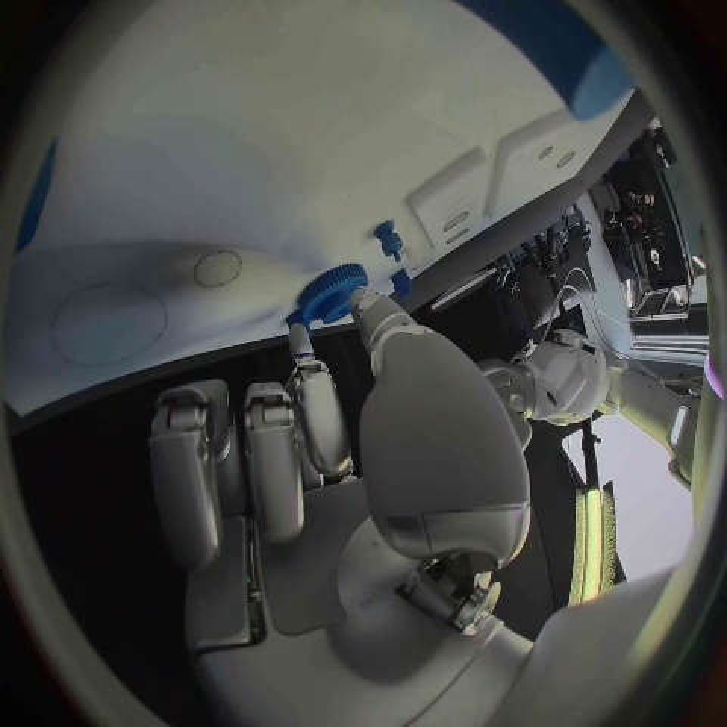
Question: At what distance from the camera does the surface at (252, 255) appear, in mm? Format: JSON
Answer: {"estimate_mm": 86}

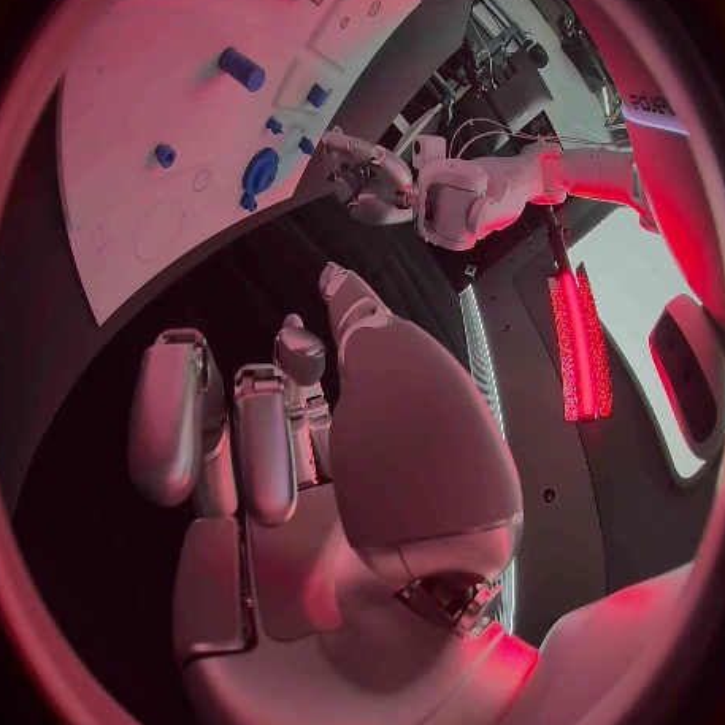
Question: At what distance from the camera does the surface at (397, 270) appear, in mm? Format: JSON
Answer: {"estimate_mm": 1514}

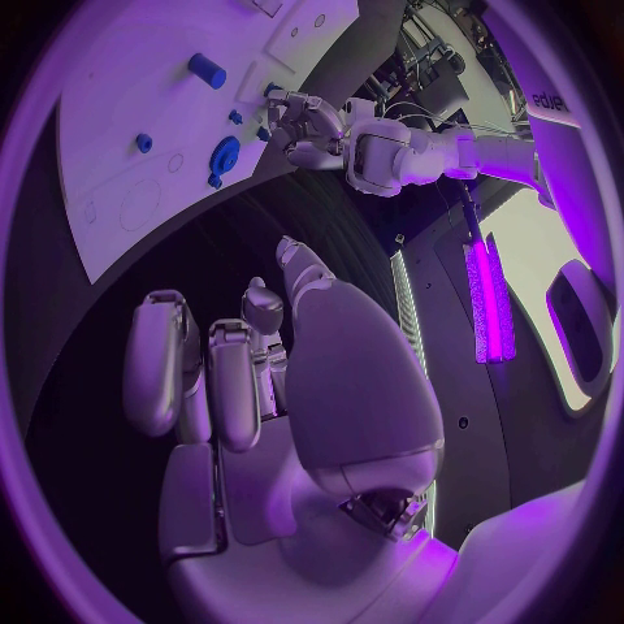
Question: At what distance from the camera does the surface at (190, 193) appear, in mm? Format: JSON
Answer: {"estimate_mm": 229}

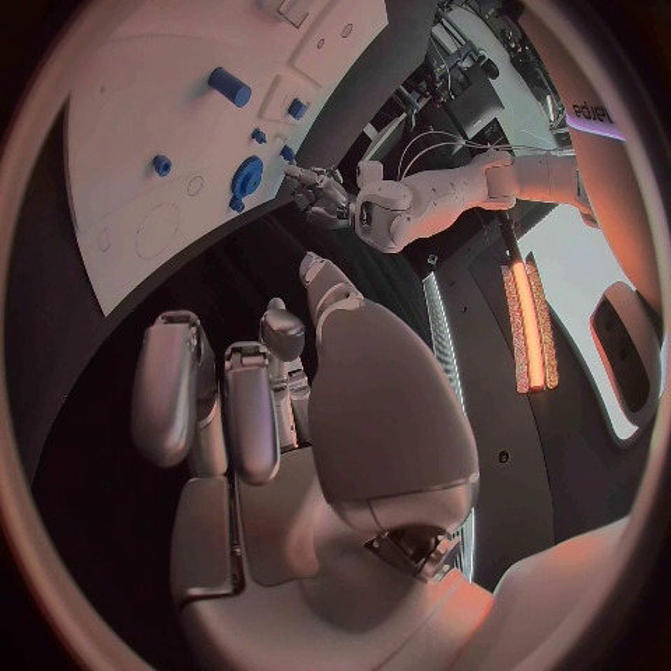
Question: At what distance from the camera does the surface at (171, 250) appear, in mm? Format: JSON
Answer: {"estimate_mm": 195}

